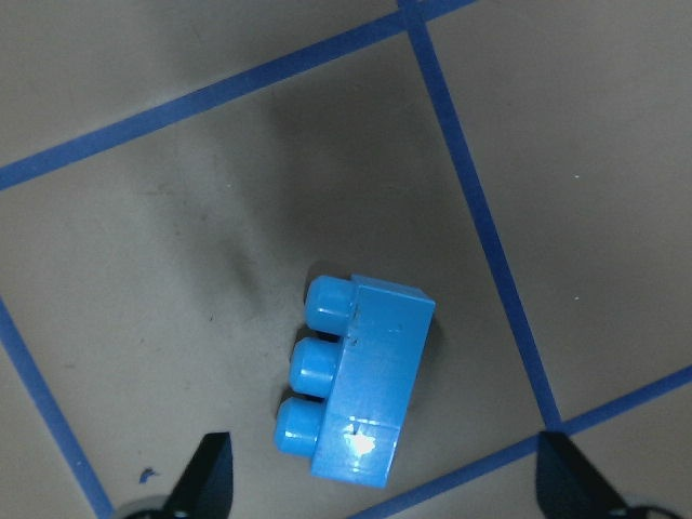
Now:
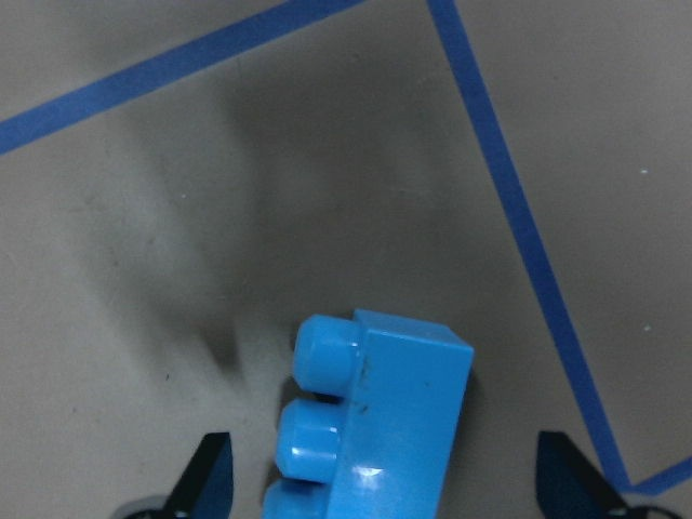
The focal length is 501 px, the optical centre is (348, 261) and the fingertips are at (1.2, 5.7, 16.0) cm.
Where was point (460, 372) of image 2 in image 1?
[424, 319]
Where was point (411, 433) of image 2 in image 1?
[388, 362]
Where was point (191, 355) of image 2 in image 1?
[229, 302]
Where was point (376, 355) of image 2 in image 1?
[365, 303]
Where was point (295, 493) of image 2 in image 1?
[302, 406]
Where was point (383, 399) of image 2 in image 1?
[368, 337]
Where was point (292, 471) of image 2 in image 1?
[300, 387]
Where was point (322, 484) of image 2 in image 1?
[322, 399]
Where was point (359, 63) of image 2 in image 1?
[361, 90]
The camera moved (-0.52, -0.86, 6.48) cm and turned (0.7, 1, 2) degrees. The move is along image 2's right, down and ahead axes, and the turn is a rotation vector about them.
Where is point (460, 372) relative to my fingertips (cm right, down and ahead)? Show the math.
Match in image 1: (424, 319)
Lens distortion: small
With the camera's turn undone = (424, 319) rotated by (-0.7, -1, -2) degrees = (417, 323)
Parallax in y = 323 − 372 = -49 px
Pixels from centre = 323 − 261 = 62 px
Depth = (focal length × move down − pixels from centre × move ahead) / parallax = (501 × (-0.86) − 62 × 6.48) / (-49) = (-430.86 − 401.76) / (-49) = -832.62 / (-49) = 17.0 cm
Right of the camera = (x − centre x) × depth / focal length = (460 − 348) × 17.0 / 501 = 3.8 cm
Down from the camera = (y − centre y) × depth / focal length = (372 − 261) × 17.0 / 501 = 3.8 cm
Offset = (right, down, depth) − fingertips = (3.8, 3.8, 17.0) − (1.2, 5.7, 16.0) = (2.6, -1.9, 1.0) cm
Would closing now pinch that exact spot? no
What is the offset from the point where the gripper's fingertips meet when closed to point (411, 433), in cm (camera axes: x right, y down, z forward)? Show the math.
Match in image 1: (388, 362)
Lens distortion: small
With the camera's turn undone = (388, 362) rotated by (-0.7, -1, -2) degrees = (383, 367)
Parallax in y = 367 − 433 = -66 px
Pixels from centre = 367 − 261 = 106 px
Depth = (focal length × move down − pixels from centre × move ahead) / parallax = (501 × (-0.86) − 106 × 6.48) / (-66) = (-430.86 − 686.88) / (-66) = -1117.74 / (-66) = 16.9 cm
Right of the camera = (x − centre x) × depth / focal length = (411 − 348) × 16.9 / 501 = 2.1 cm
Down from the camera = (y − centre y) × depth / focal length = (433 − 261) × 16.9 / 501 = 5.8 cm
Offset = (right, down, depth) − fingertips = (2.1, 5.8, 16.9) − (1.2, 5.7, 16.0) = (0.9, 0.1, 0.9) cm
Would closing now pinch that exact spot? maybe
